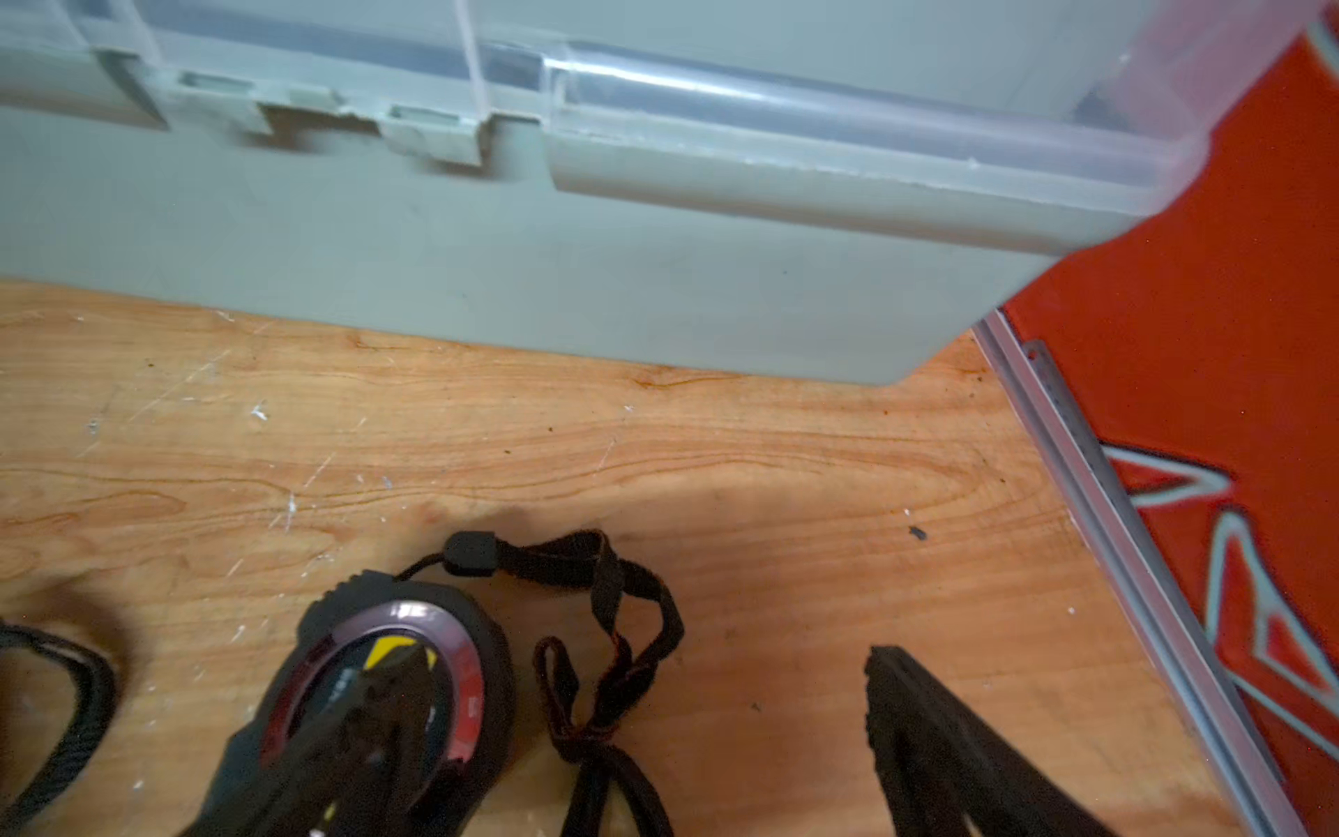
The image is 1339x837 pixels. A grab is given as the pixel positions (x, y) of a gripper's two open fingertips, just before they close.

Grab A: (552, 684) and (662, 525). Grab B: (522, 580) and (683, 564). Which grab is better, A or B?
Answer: B

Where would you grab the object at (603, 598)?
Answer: [[557, 588], [652, 578]]

